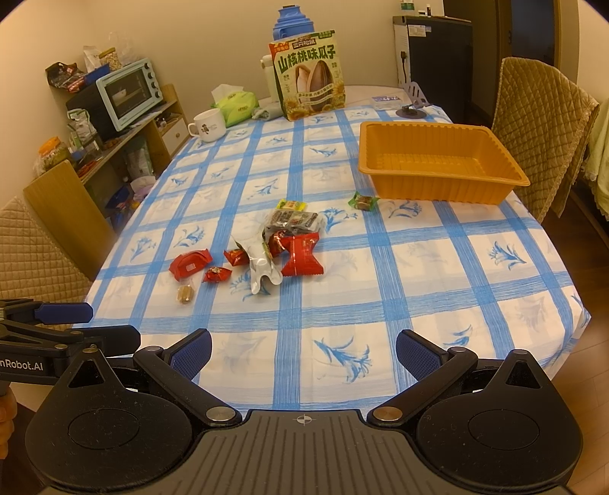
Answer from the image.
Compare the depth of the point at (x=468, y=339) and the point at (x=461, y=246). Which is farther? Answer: The point at (x=461, y=246).
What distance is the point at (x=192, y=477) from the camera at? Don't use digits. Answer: Thirty-seven millimetres.
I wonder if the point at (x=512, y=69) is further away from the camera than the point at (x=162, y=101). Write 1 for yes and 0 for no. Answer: 0
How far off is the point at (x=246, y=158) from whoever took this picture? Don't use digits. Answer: Six hundred twenty-eight millimetres.
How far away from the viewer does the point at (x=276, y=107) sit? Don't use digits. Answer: Seven hundred sixty-two millimetres.
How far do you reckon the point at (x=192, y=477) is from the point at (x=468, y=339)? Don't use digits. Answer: Three hundred seven millimetres.
